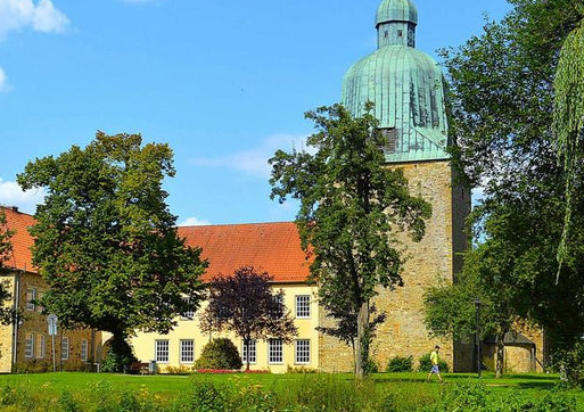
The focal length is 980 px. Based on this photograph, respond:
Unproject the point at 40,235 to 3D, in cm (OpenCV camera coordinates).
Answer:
(-1040, 121, 3993)

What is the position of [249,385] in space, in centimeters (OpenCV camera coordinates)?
(-88, 373, 2041)

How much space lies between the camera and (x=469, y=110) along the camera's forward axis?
22.4m

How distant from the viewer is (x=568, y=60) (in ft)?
42.0

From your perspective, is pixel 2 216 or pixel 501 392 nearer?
pixel 501 392

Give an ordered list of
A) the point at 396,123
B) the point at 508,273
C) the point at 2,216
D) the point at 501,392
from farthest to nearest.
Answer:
the point at 396,123 > the point at 2,216 > the point at 508,273 > the point at 501,392

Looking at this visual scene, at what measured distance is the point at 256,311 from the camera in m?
48.1

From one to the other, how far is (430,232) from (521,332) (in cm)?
1285

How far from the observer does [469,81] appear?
22.1 metres

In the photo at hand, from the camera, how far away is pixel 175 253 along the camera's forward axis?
40019 mm

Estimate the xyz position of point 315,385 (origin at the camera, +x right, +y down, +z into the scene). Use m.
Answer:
(0.51, 3.84, 21.11)

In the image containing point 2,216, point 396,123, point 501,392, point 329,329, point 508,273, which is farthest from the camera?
point 396,123

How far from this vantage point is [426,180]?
5319 centimetres

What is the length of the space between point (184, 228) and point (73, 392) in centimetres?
3733

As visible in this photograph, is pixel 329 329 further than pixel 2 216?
Yes

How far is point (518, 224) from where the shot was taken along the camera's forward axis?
2069 centimetres

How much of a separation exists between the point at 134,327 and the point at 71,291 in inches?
122

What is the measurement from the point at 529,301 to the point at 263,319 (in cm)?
2570

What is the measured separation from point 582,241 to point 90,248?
2448 cm

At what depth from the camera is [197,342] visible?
5614 cm

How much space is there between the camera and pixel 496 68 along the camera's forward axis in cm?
2181

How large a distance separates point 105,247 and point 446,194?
2045 cm

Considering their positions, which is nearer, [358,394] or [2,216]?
[358,394]
